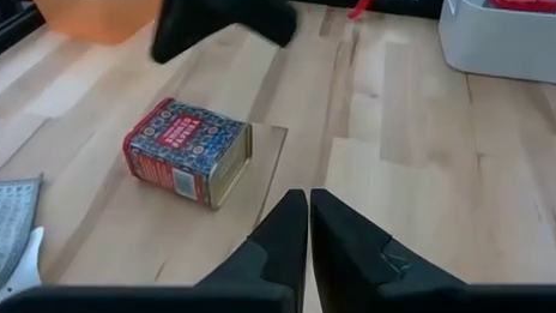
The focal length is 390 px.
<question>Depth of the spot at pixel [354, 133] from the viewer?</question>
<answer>Roughly 0.379 meters.</answer>
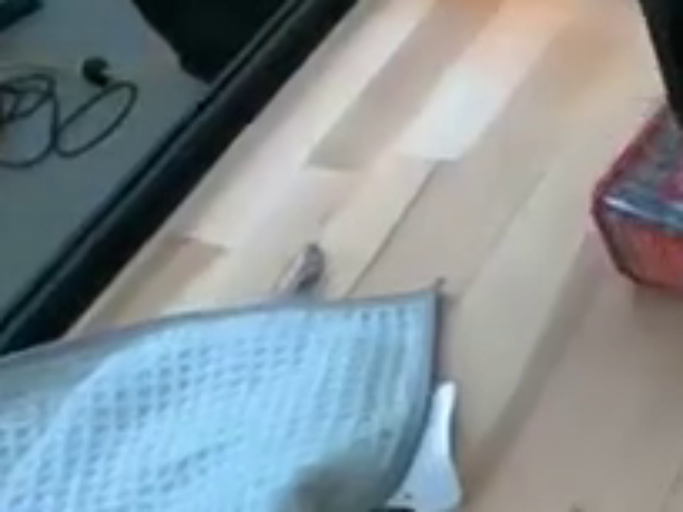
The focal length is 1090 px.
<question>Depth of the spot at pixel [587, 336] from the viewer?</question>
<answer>Roughly 0.390 meters.</answer>
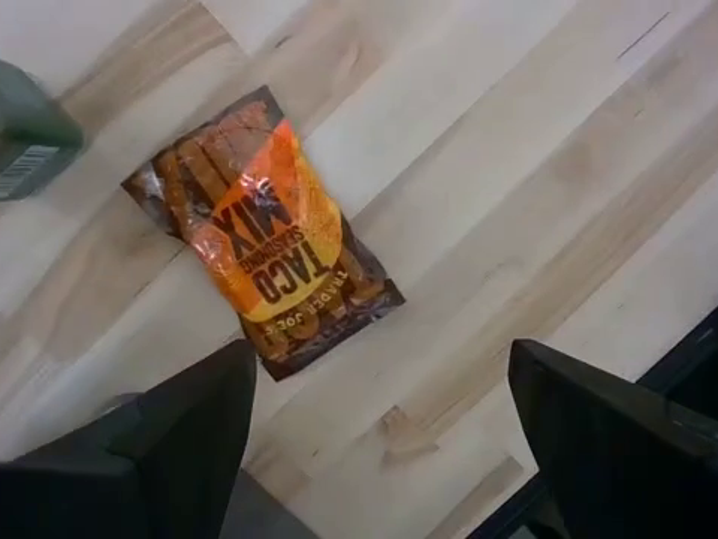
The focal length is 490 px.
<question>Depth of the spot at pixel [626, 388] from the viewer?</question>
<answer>Roughly 0.081 meters.</answer>
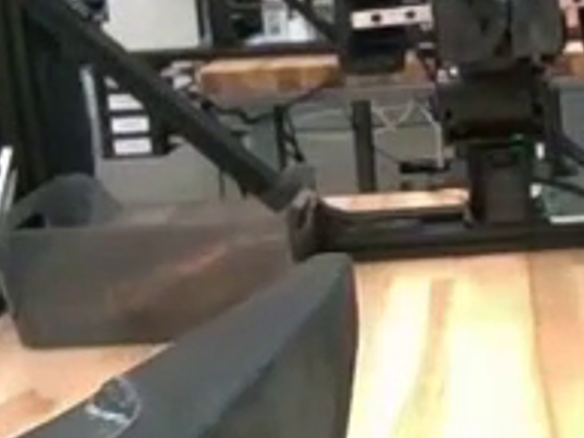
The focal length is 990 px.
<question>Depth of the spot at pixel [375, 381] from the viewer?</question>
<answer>Roughly 0.589 meters.</answer>
